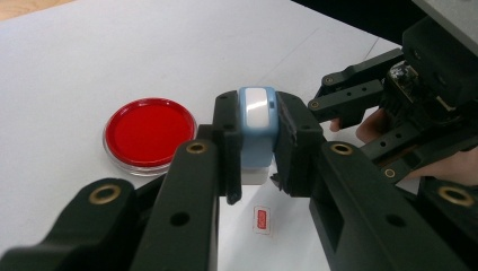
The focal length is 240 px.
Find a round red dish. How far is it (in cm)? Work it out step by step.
Pixel: (151, 124)
Edges: (120, 165), (174, 102)
Span in pixels = sqrt((174 - 120)^2 + (165 - 102)^2) = 83 px
Physical span ≈ 7.6 cm
Distance from the camera = focal length * physical span / span in pixels = 240 * 7.6 / 83 = 22.0 cm
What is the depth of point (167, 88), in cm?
26.9
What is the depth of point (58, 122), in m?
0.219
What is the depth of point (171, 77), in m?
0.281
